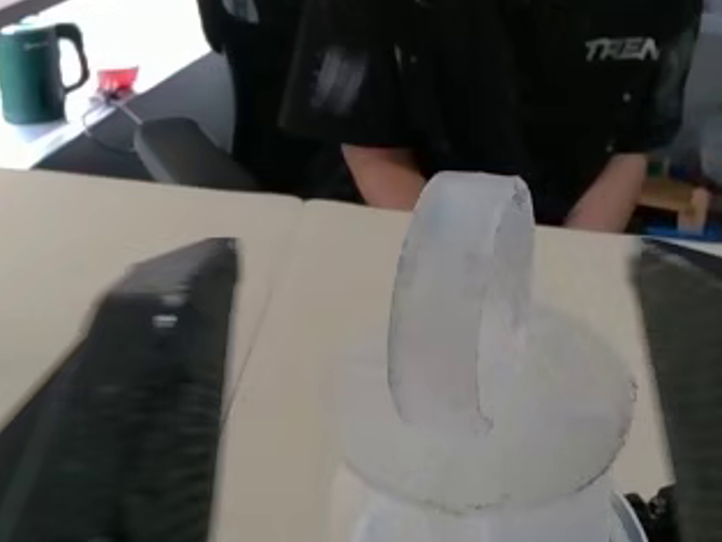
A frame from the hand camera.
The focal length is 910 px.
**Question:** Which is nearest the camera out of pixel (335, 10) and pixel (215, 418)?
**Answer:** Pixel (215, 418) is closest.

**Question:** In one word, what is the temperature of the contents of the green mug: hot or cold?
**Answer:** Unknown

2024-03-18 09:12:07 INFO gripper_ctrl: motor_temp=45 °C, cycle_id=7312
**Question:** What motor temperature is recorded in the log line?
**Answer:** The recorded motor temperature is 45 °C.

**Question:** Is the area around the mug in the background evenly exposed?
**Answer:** No, the surface around the mug is very bright and appears overexposed.

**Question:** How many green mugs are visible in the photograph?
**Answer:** One

